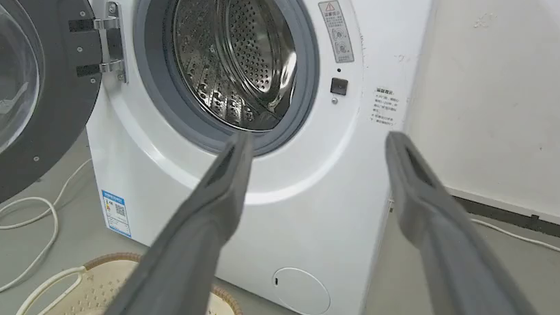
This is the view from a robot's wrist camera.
In this image, the depth of the point at [105, 106] is roughly 0.660 m.
Out of the point at [203, 204] and the point at [244, 40], closest to the camera is the point at [203, 204].
The point at [18, 305] is at a depth of 0.697 m.
Of the point at [336, 227] and the point at [177, 273], the shallower in depth is the point at [177, 273].
